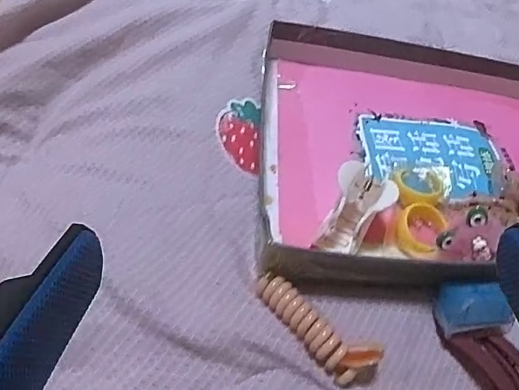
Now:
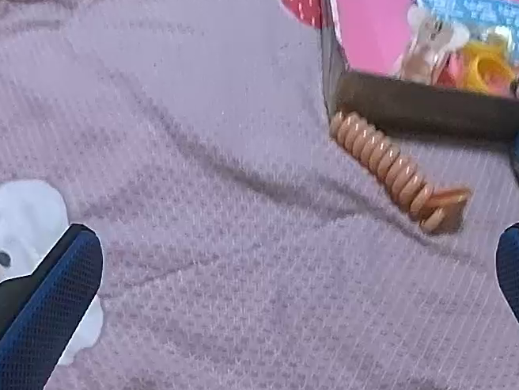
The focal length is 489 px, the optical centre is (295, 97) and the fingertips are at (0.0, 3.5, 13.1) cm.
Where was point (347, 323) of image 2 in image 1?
out of view
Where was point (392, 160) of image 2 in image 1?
[312, 322]
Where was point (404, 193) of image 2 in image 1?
[321, 351]
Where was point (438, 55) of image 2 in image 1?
[366, 215]
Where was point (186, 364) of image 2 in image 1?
out of view
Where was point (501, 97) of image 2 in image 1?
[424, 258]
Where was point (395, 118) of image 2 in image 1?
[318, 278]
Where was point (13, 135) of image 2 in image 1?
out of view
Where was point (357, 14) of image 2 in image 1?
[297, 155]
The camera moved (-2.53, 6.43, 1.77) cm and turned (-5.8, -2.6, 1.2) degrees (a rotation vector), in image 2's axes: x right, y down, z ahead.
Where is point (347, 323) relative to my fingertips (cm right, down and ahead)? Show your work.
Match in image 1: out of view, so can't triangulate
Depth ≈ 18.5 cm
Right of the camera ≈ 2.1 cm
Down from the camera ≈ 9.3 cm
From the fingertips = (right, down, depth) − fingertips = (2.1, 9.3, 18.5) − (0.0, 3.5, 13.1) = (2.1, 5.8, 5.4) cm
Between the fingers? no
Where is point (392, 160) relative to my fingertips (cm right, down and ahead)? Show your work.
Match in image 1: (312, 322)
Lens distortion: too large to triangulate
Depth ≈ 23.1 cm
Right of the camera = (x − centre x) × depth / focal length = (392 − 295) × 23.1 / 489 = 4.6 cm
Down from the camera = (y − centre y) × depth / focal length = (160 − 97) × 23.1 / 489 = 3.0 cm
From the fingertips = (right, down, depth) − fingertips = (4.6, 3.0, 23.1) − (0.0, 3.5, 13.1) = (4.6, -0.5, 10.0) cm
Between the fingers? no
